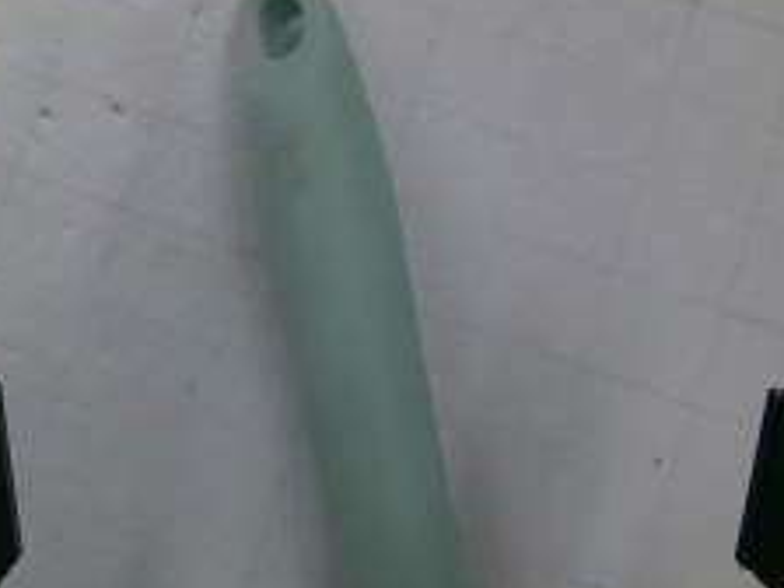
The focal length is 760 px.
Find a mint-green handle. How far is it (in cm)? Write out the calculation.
Pixel: (323, 190)
Opposite edges: (286, 314), (409, 290)
Span in the image = √((409 - 286)² + (314 - 290)²) = 125 px
Physical span ≈ 2.2 cm
Distance from the camera = focal length × physical span / span in the image = 760 × 2.2 / 125 = 13.4 cm
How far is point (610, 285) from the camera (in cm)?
15.2
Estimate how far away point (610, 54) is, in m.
0.15
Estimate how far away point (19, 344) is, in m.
0.15
